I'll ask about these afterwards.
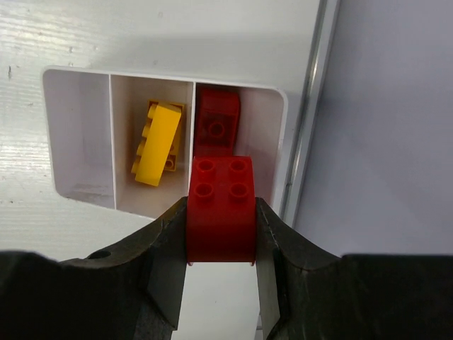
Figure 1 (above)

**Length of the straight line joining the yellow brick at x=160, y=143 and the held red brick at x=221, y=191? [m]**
0.100 m

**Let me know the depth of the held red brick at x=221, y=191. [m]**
0.138 m

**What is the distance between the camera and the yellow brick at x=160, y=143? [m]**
0.218 m

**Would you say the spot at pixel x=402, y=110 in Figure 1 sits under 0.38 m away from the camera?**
yep

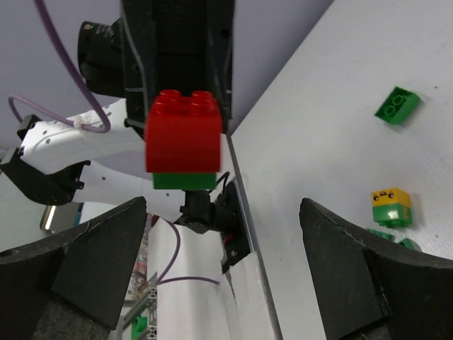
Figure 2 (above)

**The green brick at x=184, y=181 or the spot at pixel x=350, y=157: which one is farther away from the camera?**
the spot at pixel x=350, y=157

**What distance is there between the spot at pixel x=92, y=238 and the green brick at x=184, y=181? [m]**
0.044 m

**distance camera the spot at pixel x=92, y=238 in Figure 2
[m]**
0.092 m

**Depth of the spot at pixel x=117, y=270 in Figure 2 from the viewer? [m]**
0.111 m

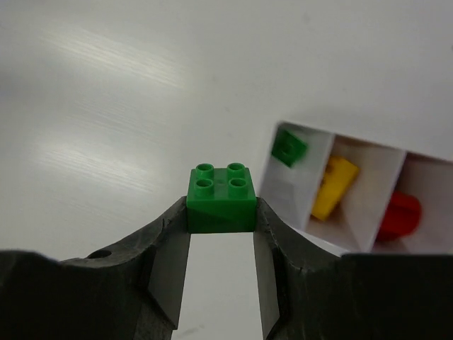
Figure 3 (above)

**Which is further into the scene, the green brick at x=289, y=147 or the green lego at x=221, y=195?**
the green brick

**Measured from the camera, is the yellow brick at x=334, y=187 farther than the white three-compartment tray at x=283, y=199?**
nope

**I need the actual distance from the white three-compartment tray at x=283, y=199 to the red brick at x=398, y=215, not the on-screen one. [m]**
0.125 m

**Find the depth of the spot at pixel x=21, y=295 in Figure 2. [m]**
0.062 m

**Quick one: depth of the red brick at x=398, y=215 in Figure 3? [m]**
0.240 m

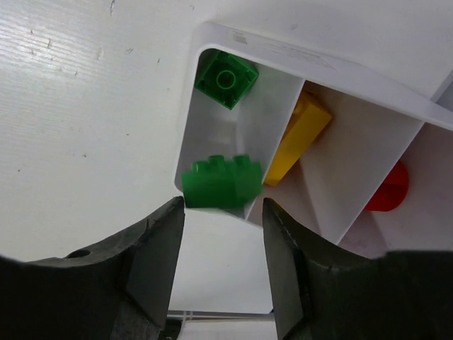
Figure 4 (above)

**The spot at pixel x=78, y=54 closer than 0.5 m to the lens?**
yep

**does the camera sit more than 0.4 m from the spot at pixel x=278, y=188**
nope

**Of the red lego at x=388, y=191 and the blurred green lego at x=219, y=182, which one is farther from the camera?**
the red lego

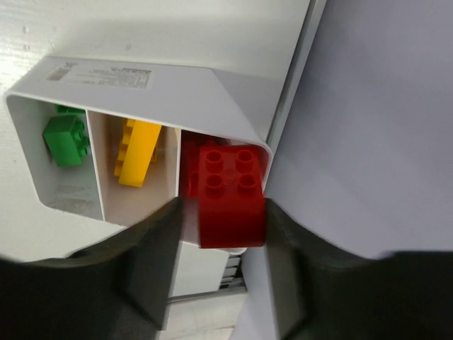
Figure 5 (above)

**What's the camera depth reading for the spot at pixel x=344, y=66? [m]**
0.247 m

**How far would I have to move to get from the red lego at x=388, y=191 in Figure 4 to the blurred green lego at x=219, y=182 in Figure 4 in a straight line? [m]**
0.107 m

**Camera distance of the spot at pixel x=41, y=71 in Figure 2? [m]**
0.629 m

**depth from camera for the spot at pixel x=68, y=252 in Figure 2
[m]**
0.079 m

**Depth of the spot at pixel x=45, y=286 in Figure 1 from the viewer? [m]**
0.038 m

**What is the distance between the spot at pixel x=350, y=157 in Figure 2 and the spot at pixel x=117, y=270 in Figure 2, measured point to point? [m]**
0.404 m

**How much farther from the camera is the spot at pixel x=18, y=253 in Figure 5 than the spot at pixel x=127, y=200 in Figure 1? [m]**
0.118 m

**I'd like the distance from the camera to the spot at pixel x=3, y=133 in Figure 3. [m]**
0.341 m

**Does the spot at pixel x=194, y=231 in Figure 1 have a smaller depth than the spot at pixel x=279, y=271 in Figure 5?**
nope

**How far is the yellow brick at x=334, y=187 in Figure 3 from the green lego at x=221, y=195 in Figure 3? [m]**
0.183 m

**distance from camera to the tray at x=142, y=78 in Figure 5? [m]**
0.204 m

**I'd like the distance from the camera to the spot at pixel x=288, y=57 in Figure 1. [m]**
0.273 m

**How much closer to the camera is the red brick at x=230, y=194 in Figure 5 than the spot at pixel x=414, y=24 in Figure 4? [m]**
0.074 m

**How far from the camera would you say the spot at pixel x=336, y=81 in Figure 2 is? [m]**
0.510 m

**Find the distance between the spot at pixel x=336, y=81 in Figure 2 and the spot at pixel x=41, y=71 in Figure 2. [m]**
0.643 m

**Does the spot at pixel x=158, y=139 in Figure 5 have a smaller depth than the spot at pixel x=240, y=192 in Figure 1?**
nope

